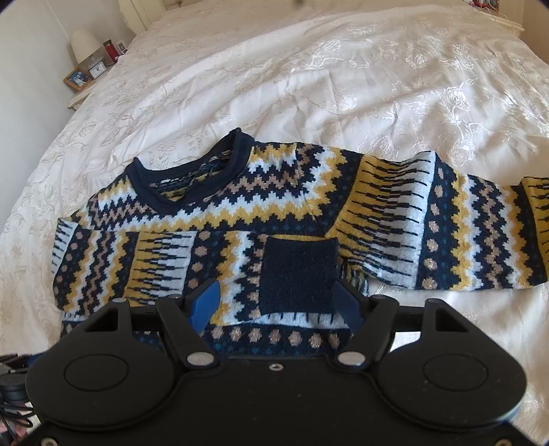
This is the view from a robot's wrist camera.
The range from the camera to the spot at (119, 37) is 113.3 cm.
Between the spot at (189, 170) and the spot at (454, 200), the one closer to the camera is the spot at (454, 200).
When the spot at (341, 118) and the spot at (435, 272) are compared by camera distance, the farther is the spot at (341, 118).
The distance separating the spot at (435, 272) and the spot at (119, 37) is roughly 199.8 cm.
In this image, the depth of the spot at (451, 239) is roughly 19.1 cm.
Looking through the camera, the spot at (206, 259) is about 24.7 cm away.
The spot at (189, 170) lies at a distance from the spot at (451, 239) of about 31.4 cm.
